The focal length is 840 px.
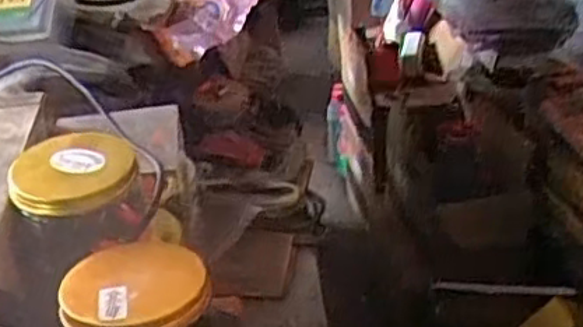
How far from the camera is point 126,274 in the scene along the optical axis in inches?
18.79

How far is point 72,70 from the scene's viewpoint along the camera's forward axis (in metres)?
0.861

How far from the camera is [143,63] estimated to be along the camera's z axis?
93.7cm

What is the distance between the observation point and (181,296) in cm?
45.6

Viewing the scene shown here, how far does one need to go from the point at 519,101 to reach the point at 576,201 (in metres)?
0.538

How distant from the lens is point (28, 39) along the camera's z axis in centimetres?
86.3

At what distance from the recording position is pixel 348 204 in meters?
2.950

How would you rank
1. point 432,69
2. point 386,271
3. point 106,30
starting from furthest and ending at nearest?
point 432,69 > point 386,271 > point 106,30

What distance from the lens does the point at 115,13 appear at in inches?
37.99

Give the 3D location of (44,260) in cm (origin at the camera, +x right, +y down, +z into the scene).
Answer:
(-16.2, 6.3, 54.3)

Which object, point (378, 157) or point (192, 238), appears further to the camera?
point (378, 157)

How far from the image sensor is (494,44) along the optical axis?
1.907 meters

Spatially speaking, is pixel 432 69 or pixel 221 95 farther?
pixel 432 69

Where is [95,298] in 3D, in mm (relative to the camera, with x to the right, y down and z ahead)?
(-110, 76, 466)

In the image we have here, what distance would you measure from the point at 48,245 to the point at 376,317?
1.312m

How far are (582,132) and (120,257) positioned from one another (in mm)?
1172

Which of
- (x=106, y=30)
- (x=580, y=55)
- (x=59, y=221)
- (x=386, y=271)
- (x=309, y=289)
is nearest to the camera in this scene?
(x=59, y=221)

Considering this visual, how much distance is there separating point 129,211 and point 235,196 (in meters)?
0.291

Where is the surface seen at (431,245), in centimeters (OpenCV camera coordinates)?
(29.4, 17.2, 176.4)

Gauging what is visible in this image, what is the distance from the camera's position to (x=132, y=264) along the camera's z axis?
485 mm

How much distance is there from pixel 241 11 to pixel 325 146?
1.984 meters

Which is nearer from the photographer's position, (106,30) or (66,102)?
(66,102)

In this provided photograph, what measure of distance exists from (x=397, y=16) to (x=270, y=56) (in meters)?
1.486
